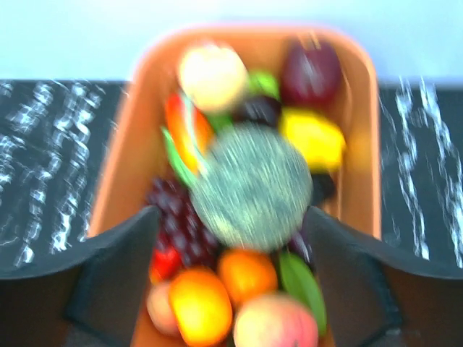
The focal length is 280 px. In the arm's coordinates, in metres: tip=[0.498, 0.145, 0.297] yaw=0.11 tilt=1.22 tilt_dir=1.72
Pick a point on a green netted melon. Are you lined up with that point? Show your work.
Green netted melon: pixel (251, 194)
Going straight down, the gripper lands at: (248, 241)
Offset right in the image: about 0.004 m
Offset up in the image: about 0.039 m
Image right, in the arm's axes = (cos(yaw), sin(yaw)) = (cos(0.11), sin(0.11)) = (0.994, 0.110)
Image up, in the arm's axes = (-sin(yaw), cos(yaw)) = (-0.110, 0.994)
Move = offset right * image right + offset up * image up = 0.004 * (0.994, 0.110) + 0.039 * (-0.110, 0.994) = (0.000, 0.039) m
New position = tip + move = (0.498, 0.145) + (0.000, 0.039) = (0.498, 0.184) m
Distance to move = sqrt(0.000^2 + 0.039^2) = 0.039 m
Lined up (within 0.02 m)? 0.039 >= 0.02, so no
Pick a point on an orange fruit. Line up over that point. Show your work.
Orange fruit: pixel (198, 296)
Going straight down, the gripper lands at: (248, 241)
Offset right in the image: about -0.054 m
Offset up in the image: about -0.048 m
Image right, in the arm's axes = (cos(yaw), sin(yaw)) = (cos(0.11), sin(0.11)) = (0.994, 0.110)
Image up, in the arm's axes = (-sin(yaw), cos(yaw)) = (-0.110, 0.994)
Move = offset right * image right + offset up * image up = -0.054 * (0.994, 0.110) + (-0.048) * (-0.110, 0.994) = (-0.048, -0.054) m
New position = tip + move = (0.498, 0.145) + (-0.048, -0.054) = (0.450, 0.091) m
Distance to move = sqrt((-0.048)^2 + (-0.054)^2) = 0.072 m
Lined up before the move (within 0.02 m)? 0.072 >= 0.02, so no
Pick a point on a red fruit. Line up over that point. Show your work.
Red fruit: pixel (311, 76)
Going straight down, the gripper lands at: (248, 241)
Offset right in the image: about 0.073 m
Offset up in the image: about 0.175 m
Image right, in the arm's axes = (cos(yaw), sin(yaw)) = (cos(0.11), sin(0.11)) = (0.994, 0.110)
Image up, in the arm's axes = (-sin(yaw), cos(yaw)) = (-0.110, 0.994)
Move = offset right * image right + offset up * image up = 0.073 * (0.994, 0.110) + 0.175 * (-0.110, 0.994) = (0.053, 0.182) m
New position = tip + move = (0.498, 0.145) + (0.053, 0.182) = (0.551, 0.327) m
Distance to move = sqrt(0.053^2 + 0.182^2) = 0.190 m
Lined up before the move (within 0.02 m)? 0.190 >= 0.02, so no
